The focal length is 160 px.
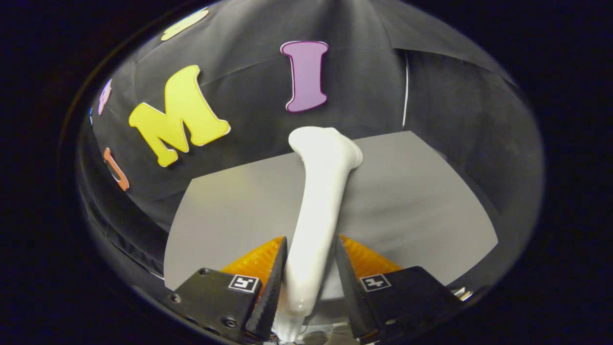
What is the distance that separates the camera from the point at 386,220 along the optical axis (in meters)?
0.146

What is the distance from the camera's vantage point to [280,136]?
556 millimetres

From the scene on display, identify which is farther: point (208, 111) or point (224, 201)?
point (208, 111)

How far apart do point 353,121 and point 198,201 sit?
0.581 m

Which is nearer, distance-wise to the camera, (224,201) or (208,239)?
(208,239)

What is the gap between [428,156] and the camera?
201 millimetres

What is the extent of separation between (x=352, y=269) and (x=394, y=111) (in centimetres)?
61.0

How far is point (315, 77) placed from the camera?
42.0cm

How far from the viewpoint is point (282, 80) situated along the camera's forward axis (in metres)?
0.401

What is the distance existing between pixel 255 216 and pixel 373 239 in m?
0.152

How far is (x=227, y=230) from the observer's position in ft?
0.627

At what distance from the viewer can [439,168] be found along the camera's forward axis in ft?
0.575

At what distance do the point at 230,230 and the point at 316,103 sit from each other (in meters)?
0.499

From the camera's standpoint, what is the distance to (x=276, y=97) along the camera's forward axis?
442 millimetres

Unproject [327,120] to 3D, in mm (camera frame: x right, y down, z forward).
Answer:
(76, -224, 558)

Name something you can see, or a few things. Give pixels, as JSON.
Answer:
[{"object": "white garment steamer", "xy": [320, 203]}]

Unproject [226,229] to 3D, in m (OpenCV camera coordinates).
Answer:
(-0.118, 0.094, 0.193)

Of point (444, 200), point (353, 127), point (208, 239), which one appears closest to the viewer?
point (444, 200)
